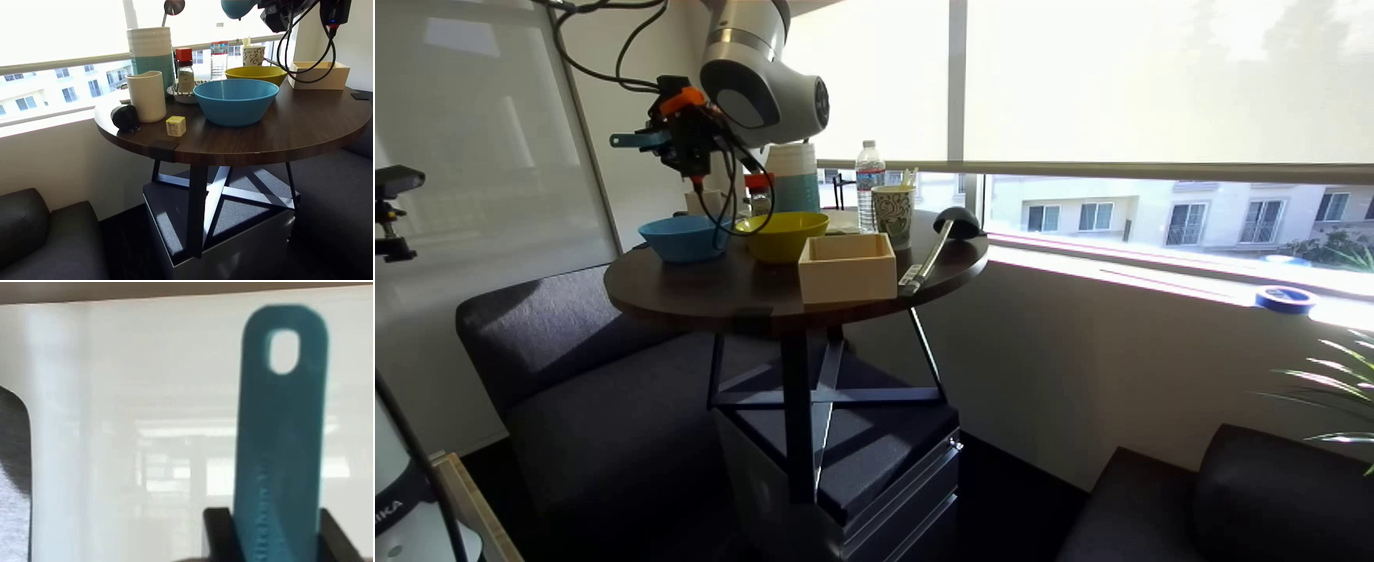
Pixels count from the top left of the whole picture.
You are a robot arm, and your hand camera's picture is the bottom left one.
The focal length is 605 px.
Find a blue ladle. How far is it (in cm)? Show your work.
Location: (283, 413)
Edge pixels: (234, 497), (318, 492)
Size in pixels = √((318 − 234)² + (497 − 492)²) = 84 px
Actual size ≈ 2.2 cm
Depth = focal length × actual size ÷ size in pixels = 605 × 2.2 ÷ 84 = 15.8 cm
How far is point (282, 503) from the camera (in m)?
0.159
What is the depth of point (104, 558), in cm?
129.0
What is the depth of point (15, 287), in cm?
157.0
